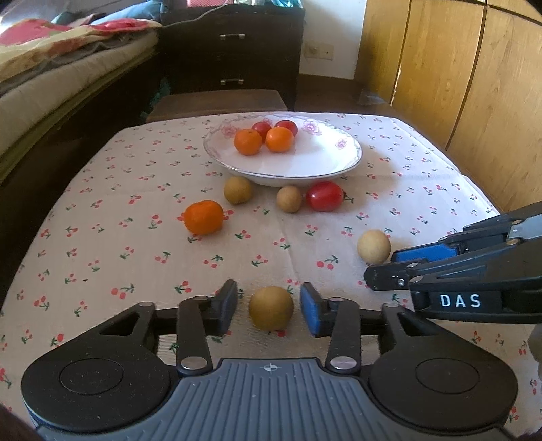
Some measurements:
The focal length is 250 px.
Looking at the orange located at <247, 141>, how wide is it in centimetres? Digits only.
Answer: 3.4
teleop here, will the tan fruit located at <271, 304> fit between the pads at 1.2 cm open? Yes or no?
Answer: No
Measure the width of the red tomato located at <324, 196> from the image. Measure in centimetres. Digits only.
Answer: 3.7
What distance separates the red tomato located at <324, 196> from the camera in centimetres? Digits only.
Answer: 22.8
